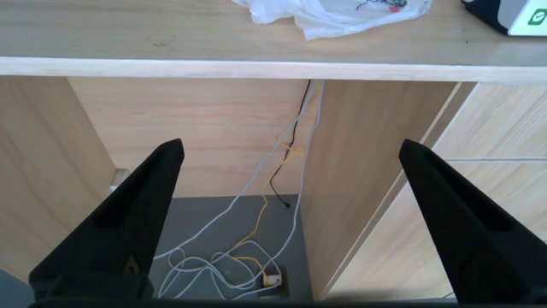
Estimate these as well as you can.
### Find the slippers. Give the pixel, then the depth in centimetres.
Slippers not found.

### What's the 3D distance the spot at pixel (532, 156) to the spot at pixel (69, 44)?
68.1 cm.

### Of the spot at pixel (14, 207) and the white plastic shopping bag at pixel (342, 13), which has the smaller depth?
The white plastic shopping bag at pixel (342, 13).

